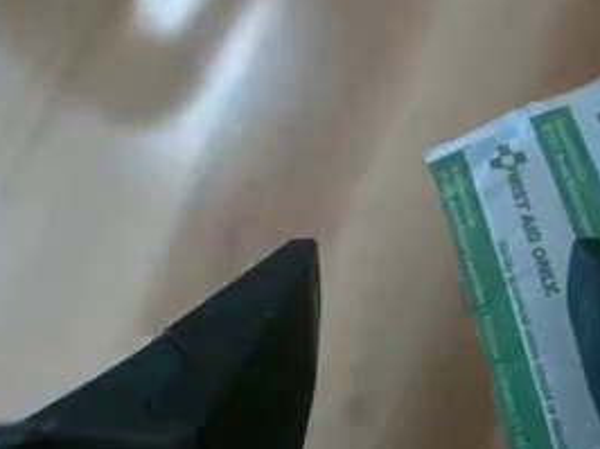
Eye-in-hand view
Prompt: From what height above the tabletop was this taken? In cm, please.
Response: 9.5 centimeters

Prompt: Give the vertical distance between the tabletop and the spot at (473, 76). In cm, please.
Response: 0.0 centimeters

